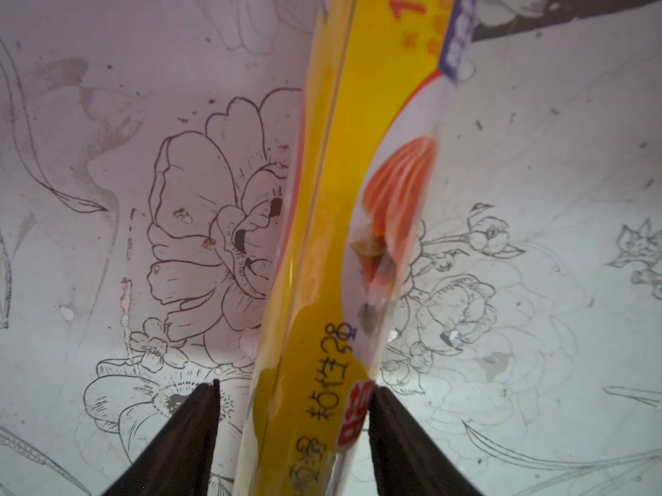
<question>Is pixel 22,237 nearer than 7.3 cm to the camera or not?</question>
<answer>no</answer>
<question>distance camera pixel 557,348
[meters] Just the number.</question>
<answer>0.122</answer>
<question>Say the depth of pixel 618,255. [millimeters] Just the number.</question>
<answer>115</answer>
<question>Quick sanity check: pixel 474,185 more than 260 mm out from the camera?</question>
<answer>no</answer>
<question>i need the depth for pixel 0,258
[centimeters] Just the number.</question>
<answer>9.8</answer>
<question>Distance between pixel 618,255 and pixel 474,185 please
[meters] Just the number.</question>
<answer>0.058</answer>
